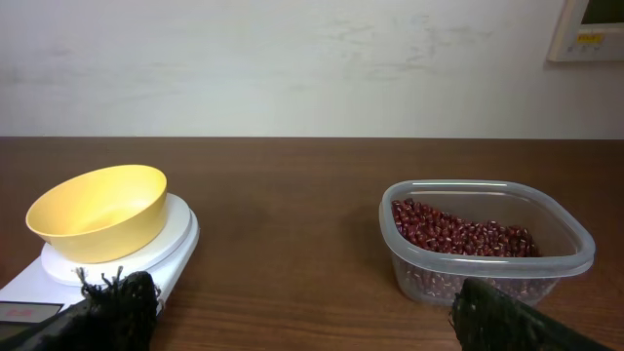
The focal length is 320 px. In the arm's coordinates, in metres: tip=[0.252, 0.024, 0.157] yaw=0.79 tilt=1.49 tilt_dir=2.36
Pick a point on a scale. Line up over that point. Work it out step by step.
Scale: at (42, 292)
Where the gripper would land: below the image
Gap right in the image ~ -0.248 m
Gap up in the image ~ 0.127 m
Image right, in the arm's axes = (cos(yaw), sin(yaw)) = (cos(0.79), sin(0.79)) = (0.704, 0.710)
Image up, in the arm's axes = (-sin(yaw), cos(yaw)) = (-0.710, 0.704)
Move = gap right * image right + gap up * image up = -0.248 * (0.704, 0.710) + 0.127 * (-0.710, 0.704) = (-0.265, -0.087) m
New position = tip + move = (0.252, 0.024) + (-0.265, -0.087) = (-0.013, -0.063) m
Length of the move = sqrt((-0.265)**2 + (-0.087)**2) = 0.279 m
Lined up to begin with (within 0.02 m)? 0.279 >= 0.02, so no
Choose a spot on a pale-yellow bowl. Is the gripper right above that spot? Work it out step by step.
Pale-yellow bowl: at (98, 215)
Where the gripper would land: below the image
Gap right in the image ~ -0.237 m
Gap up in the image ~ 0.210 m
Image right, in the arm's axes = (cos(yaw), sin(yaw)) = (cos(0.79), sin(0.79)) = (0.704, 0.710)
Image up, in the arm's axes = (-sin(yaw), cos(yaw)) = (-0.710, 0.704)
Move = gap right * image right + gap up * image up = -0.237 * (0.704, 0.710) + 0.210 * (-0.710, 0.704) = (-0.316, -0.020) m
New position = tip + move = (0.252, 0.024) + (-0.316, -0.020) = (-0.064, 0.004) m
Length of the move = sqrt((-0.316)**2 + (-0.020)**2) = 0.317 m
Lined up (within 0.02 m)? 0.317 >= 0.02, so no
